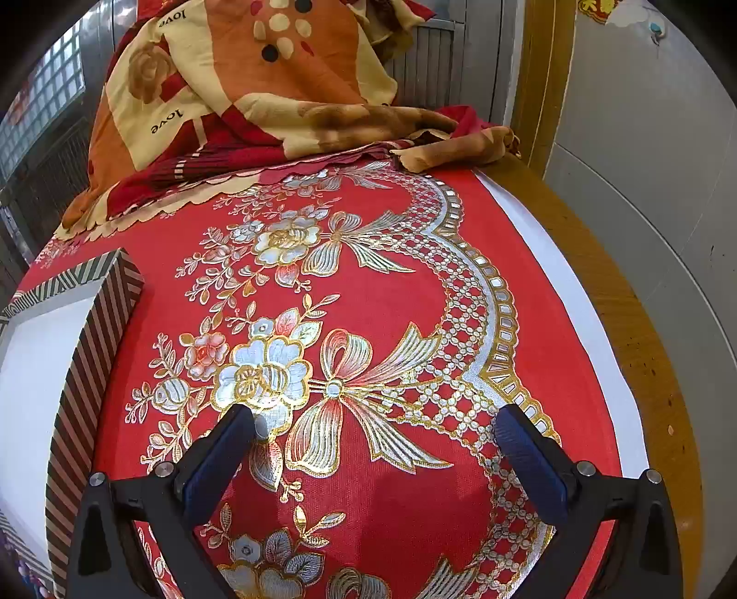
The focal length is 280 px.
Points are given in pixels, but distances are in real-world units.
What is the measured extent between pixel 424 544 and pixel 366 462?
0.042 meters

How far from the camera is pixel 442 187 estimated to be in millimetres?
228

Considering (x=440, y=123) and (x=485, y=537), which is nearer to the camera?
(x=485, y=537)

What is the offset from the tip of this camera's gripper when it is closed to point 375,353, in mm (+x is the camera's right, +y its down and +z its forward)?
(1, -24, 4)

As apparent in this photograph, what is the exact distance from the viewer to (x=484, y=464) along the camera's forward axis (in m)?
0.102

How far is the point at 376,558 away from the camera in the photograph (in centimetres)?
8.1

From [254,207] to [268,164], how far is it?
0.088 m

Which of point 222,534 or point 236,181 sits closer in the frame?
point 222,534

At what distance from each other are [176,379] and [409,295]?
0.136 metres

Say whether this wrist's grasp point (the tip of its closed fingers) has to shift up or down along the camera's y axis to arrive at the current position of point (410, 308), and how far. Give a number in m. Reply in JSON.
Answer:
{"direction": "up", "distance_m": 0.046}

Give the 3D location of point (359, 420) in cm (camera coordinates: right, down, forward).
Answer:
(-0.5, 3.9, 11.4)

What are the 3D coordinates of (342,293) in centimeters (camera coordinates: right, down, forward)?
(-1.6, -1.8, 15.5)

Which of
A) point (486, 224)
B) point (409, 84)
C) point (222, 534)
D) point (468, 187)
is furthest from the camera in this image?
point (409, 84)

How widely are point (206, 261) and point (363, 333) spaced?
0.131m

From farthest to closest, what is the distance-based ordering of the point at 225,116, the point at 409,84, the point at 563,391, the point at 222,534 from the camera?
the point at 409,84
the point at 225,116
the point at 563,391
the point at 222,534

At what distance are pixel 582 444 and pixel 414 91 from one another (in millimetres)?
600

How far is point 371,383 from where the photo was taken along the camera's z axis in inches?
4.89

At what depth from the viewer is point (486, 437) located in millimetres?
108

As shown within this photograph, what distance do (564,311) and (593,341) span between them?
0.089 ft

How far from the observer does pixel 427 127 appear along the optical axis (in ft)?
0.893

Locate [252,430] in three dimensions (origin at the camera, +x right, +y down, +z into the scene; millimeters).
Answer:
(-49, 43, 105)

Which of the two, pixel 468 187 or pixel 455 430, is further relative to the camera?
pixel 468 187

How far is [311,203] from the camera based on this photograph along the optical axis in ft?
0.697

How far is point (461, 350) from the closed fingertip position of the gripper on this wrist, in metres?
0.050

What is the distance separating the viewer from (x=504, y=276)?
6.40 inches

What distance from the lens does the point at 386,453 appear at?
0.348ft

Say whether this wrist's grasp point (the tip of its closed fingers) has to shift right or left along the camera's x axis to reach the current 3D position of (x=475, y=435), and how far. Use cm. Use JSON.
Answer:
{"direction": "right", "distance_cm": 4.3}
